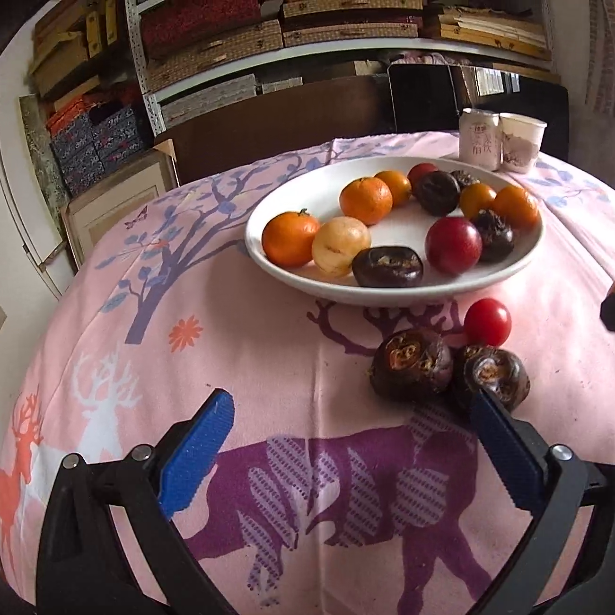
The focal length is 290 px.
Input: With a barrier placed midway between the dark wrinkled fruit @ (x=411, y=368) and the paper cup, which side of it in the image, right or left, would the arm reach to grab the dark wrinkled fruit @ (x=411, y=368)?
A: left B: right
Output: A
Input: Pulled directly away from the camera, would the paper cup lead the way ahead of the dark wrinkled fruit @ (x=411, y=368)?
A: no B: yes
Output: B
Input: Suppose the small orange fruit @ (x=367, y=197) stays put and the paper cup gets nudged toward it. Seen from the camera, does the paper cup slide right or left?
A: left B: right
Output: A
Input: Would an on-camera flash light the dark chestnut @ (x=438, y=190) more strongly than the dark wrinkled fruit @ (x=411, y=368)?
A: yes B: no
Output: B
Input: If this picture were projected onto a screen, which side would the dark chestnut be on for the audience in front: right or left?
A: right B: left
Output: A
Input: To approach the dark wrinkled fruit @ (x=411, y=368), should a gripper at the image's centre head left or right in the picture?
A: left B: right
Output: B
